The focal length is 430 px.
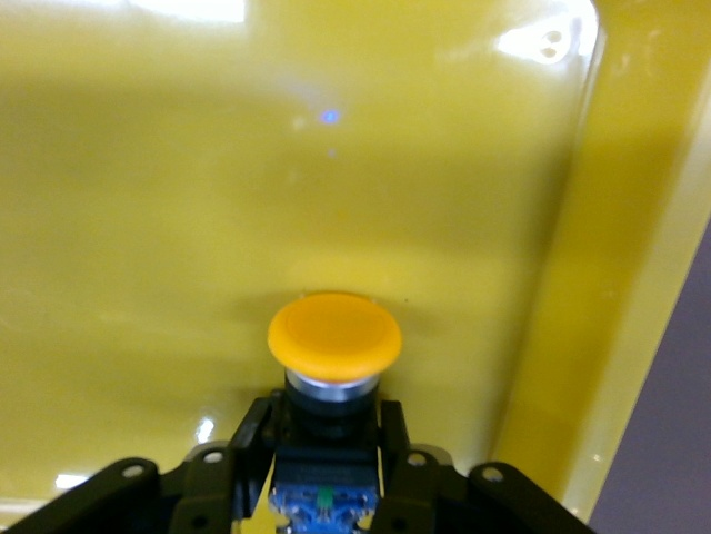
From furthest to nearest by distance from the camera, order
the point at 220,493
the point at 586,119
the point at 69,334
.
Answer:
1. the point at 69,334
2. the point at 586,119
3. the point at 220,493

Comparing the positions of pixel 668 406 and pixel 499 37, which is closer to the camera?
pixel 499 37

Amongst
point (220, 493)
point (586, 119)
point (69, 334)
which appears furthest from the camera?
point (69, 334)

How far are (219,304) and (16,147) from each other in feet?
0.239

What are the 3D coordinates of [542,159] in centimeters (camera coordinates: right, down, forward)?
(5.4, -3.2, 12.6)

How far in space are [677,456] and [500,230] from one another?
125mm

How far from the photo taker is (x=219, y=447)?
12.1 centimetres

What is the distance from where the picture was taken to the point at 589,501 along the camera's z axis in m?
0.138

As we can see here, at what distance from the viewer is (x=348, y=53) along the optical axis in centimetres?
11.5

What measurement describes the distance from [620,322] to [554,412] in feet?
0.129

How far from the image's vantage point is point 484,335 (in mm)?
148

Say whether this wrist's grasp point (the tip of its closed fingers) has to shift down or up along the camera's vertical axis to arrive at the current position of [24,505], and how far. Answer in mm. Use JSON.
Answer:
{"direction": "down", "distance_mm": 36}

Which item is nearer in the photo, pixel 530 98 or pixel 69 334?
pixel 530 98

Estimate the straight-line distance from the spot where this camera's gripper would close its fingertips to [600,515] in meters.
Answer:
0.124

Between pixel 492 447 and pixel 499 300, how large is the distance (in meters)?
0.063

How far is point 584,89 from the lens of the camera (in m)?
0.118

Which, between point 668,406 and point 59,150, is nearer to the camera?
point 59,150

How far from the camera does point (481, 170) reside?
0.127m

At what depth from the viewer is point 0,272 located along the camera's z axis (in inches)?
5.38

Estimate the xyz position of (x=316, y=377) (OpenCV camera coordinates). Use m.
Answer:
(-0.012, 0.030, 0.118)

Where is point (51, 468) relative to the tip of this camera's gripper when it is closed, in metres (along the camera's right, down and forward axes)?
(-0.109, 0.019, 0.003)

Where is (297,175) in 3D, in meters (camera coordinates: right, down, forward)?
(-0.018, -0.028, 0.127)

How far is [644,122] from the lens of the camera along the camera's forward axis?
0.107 meters

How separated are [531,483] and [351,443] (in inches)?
2.05

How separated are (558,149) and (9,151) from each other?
15.9 centimetres

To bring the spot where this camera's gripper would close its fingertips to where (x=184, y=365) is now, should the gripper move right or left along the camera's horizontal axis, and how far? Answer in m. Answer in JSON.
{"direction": "left", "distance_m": 0.050}

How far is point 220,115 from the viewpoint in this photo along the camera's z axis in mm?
120
